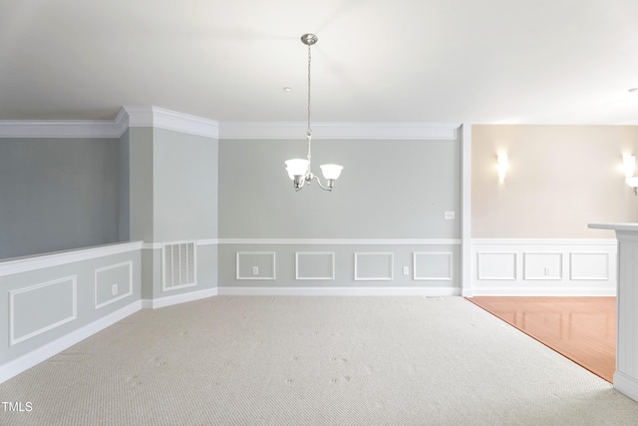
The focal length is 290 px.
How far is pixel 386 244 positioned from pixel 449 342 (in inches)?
69.3

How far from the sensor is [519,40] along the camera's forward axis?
2189 mm

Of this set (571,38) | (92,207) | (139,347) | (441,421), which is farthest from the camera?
(92,207)

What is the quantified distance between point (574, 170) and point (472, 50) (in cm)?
328

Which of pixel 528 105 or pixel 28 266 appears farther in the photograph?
pixel 528 105

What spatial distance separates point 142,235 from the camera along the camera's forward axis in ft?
12.0

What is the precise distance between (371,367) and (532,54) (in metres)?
2.89

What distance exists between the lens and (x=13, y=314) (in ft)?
7.15

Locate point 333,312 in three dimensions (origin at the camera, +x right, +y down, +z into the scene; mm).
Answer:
(178, 1228, 3514)

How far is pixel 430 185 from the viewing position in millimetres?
4289

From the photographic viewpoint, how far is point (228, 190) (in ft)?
13.9

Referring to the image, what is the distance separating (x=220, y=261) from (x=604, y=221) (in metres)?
5.69

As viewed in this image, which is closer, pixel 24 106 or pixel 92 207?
pixel 24 106

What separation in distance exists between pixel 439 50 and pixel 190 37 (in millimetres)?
1959

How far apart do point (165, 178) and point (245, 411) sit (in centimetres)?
304

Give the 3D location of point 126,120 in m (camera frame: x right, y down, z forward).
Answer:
(-2.54, -1.22, 3.76)

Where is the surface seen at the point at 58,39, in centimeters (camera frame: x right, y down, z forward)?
(-199, -133, 218)

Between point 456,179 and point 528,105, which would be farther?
point 456,179

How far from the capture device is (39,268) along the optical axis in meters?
2.37

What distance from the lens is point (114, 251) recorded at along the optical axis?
321 centimetres

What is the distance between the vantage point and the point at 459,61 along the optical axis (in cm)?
250

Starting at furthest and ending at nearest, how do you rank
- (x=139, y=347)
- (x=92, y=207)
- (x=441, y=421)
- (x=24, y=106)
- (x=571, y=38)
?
(x=92, y=207) > (x=24, y=106) > (x=139, y=347) > (x=571, y=38) > (x=441, y=421)

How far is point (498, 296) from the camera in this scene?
423 cm
